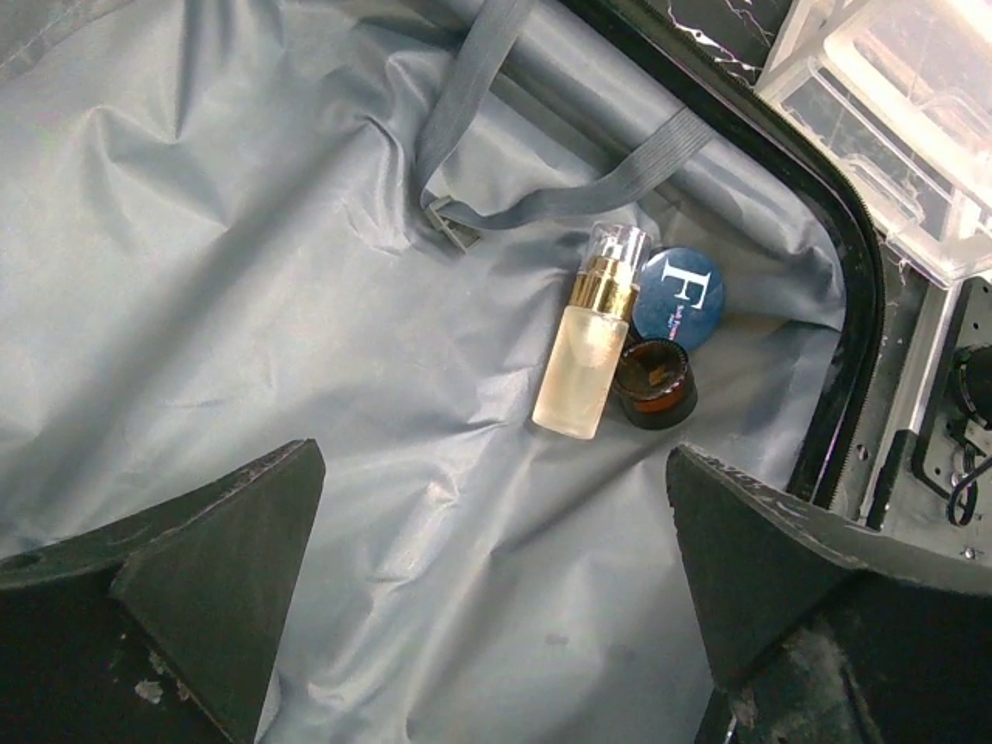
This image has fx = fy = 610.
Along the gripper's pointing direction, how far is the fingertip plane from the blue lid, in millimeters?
188
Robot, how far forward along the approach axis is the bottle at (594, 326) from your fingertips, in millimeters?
154
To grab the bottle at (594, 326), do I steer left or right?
right
